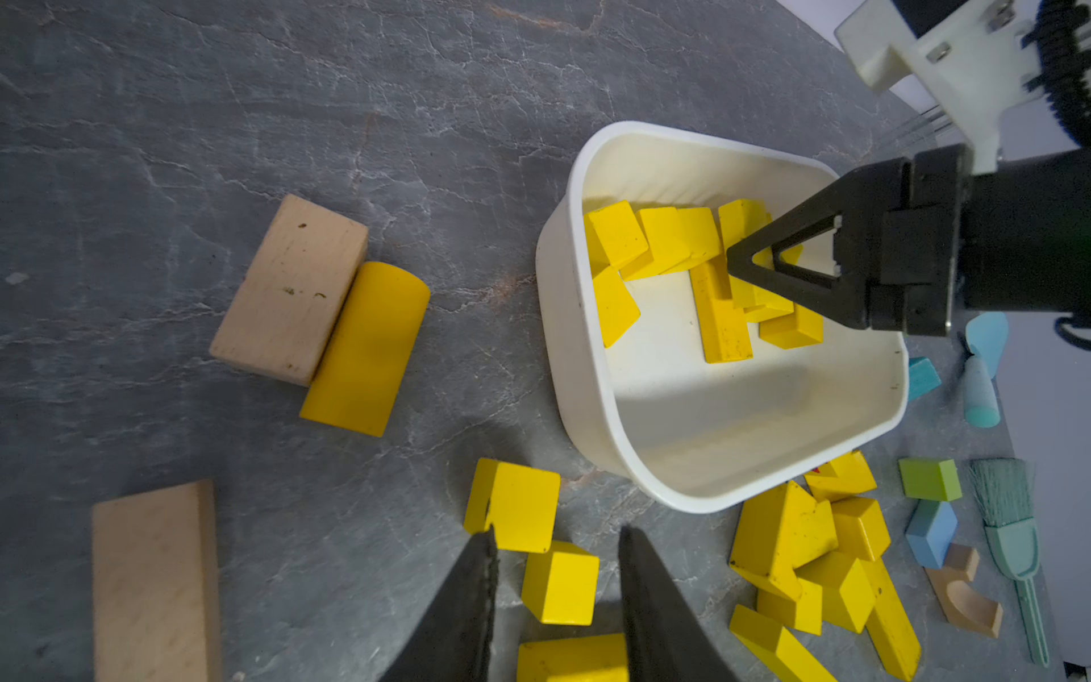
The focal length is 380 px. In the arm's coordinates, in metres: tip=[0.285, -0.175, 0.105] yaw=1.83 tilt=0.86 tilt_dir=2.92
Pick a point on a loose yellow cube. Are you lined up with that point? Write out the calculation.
Loose yellow cube: pixel (560, 582)
Where the gripper would land if lowered straight down: (455, 507)
Gap right in the picture ~ 0.039 m
Gap up in the picture ~ -0.027 m
Picture right, in the arm's axes = (cos(yaw), sin(yaw)) = (cos(1.83), sin(1.83)) = (-0.256, 0.967)
Picture up, in the arm's axes = (-sin(yaw), cos(yaw)) = (-0.967, -0.256)
Move = gap right * picture right + gap up * picture up = 0.039 * (-0.256, 0.967) + (-0.027) * (-0.967, -0.256) = (0.016, 0.045) m
New position = tip + move = (0.285, -0.175) + (0.016, 0.045) = (0.301, -0.130) m
Length of the move = sqrt(0.016**2 + 0.045**2) = 0.048 m
Lined up (within 0.02 m)? 0.048 >= 0.02, so no
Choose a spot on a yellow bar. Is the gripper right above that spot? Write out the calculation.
Yellow bar: pixel (572, 659)
Where the gripper would land if lowered straight down: (455, 507)
Gap right in the picture ~ 0.048 m
Gap up in the picture ~ -0.056 m
Picture right, in the arm's axes = (cos(yaw), sin(yaw)) = (cos(1.83), sin(1.83)) = (-0.256, 0.967)
Picture up, in the arm's axes = (-sin(yaw), cos(yaw)) = (-0.967, -0.256)
Move = gap right * picture right + gap up * picture up = 0.048 * (-0.256, 0.967) + (-0.056) * (-0.967, -0.256) = (0.042, 0.061) m
New position = tip + move = (0.285, -0.175) + (0.042, 0.061) = (0.327, -0.114) m
Length of the move = sqrt(0.042**2 + 0.061**2) = 0.074 m
Lined up (within 0.02 m)? 0.074 >= 0.02, so no
